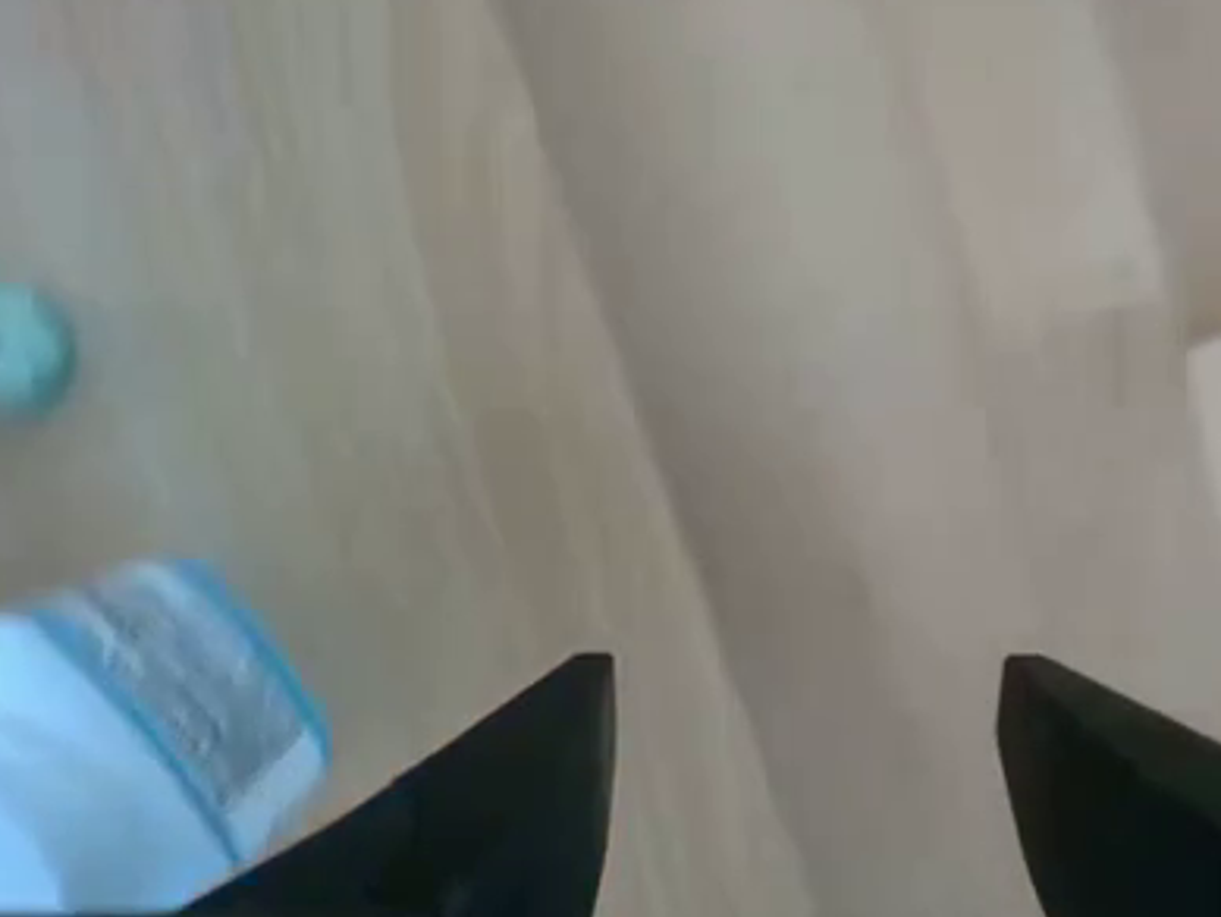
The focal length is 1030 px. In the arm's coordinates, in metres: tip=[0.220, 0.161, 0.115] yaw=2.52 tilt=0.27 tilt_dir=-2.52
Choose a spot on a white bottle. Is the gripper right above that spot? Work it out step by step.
White bottle: at (17, 777)
Where the gripper would land: (734, 544)
Gap right in the image ≈ -0.083 m
Gap up in the image ≈ -0.006 m
Image right, in the arm's axes = (cos(yaw), sin(yaw)) = (cos(2.52), sin(2.52)) = (-0.813, 0.582)
Image up, in the arm's axes = (-sin(yaw), cos(yaw)) = (-0.582, -0.813)
Move = gap right × image right + gap up × image up = -0.083 × (-0.813, 0.582) + (-0.006) × (-0.582, -0.813) = (0.071, -0.043) m
Goal = tip + move = (0.220, 0.161) + (0.071, -0.043) = (0.291, 0.118) m
Length of the move = √(0.071² + (-0.043)²) = 0.083 m
Lined up (within 0.02 m)? 0.083 ≥ 0.02, so no
